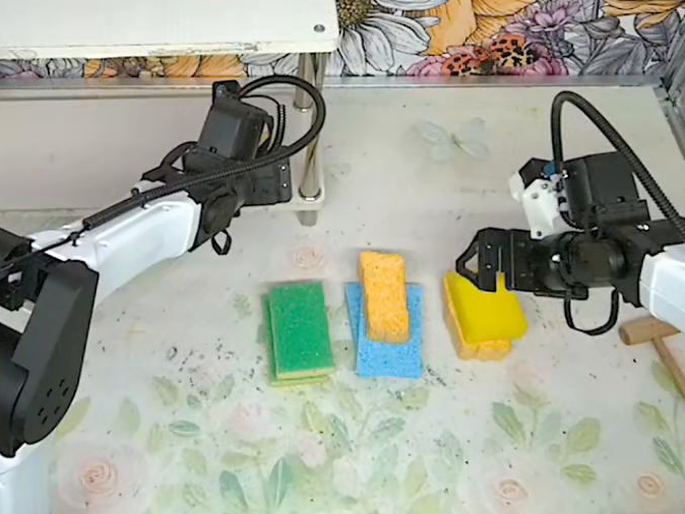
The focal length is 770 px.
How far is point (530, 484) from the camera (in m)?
0.85
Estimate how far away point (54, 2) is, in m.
0.85
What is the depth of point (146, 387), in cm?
92.2
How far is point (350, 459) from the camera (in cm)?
86.1
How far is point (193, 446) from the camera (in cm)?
87.2
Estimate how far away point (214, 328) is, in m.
0.97
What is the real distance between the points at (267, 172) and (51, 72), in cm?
56.0
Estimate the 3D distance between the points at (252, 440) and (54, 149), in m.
0.49
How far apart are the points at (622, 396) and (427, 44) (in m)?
0.59
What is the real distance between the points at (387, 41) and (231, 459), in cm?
68.0
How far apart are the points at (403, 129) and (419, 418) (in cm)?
45.9
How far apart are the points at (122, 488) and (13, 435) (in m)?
0.36
